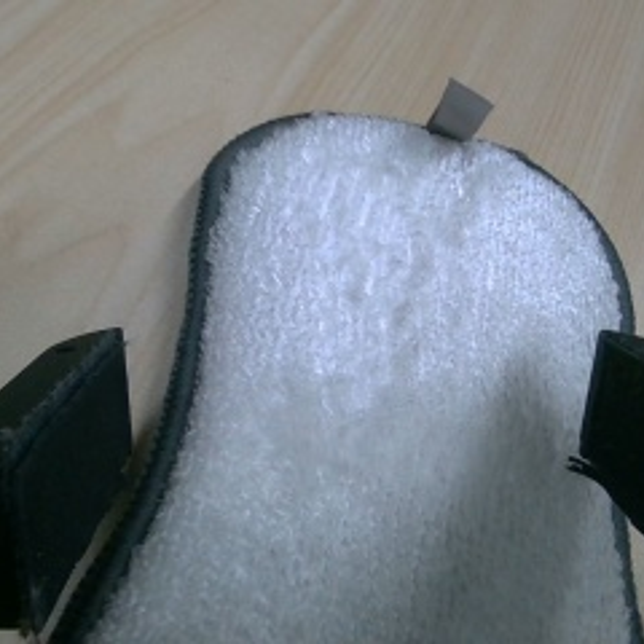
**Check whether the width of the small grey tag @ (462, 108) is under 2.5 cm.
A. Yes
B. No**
A

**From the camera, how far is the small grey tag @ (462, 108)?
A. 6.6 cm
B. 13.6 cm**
B

